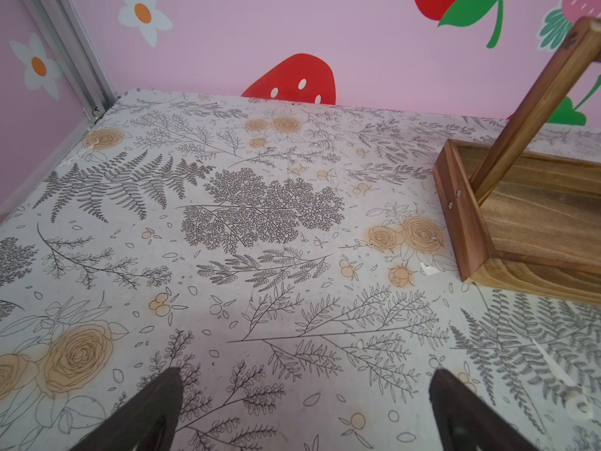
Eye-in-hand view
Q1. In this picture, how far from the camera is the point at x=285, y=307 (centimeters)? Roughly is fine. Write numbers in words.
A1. Eighteen centimetres.

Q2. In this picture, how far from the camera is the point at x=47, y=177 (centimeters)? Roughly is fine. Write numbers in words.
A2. Twenty-seven centimetres.

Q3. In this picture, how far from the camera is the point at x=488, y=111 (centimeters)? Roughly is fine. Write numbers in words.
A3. Forty centimetres.

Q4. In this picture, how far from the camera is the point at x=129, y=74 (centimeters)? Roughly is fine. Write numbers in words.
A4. Thirty-nine centimetres.

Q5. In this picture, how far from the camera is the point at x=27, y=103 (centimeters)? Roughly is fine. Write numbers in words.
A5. Thirty-one centimetres.

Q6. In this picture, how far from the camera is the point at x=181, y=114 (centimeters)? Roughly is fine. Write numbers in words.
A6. Thirty-five centimetres.

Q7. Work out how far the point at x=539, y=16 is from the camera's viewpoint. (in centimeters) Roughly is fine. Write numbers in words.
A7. Thirty-three centimetres.

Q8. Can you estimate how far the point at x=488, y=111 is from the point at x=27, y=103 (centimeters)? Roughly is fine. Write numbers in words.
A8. Sixty-three centimetres.

